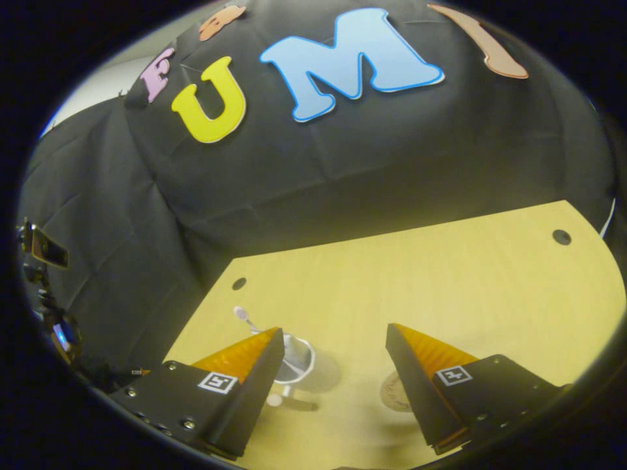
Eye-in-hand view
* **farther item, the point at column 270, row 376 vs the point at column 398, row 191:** point at column 398, row 191
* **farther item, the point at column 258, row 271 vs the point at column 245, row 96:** point at column 258, row 271
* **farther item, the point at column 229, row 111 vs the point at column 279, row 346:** point at column 229, row 111
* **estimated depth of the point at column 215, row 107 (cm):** 48.7
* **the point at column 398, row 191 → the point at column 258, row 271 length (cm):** 48.9
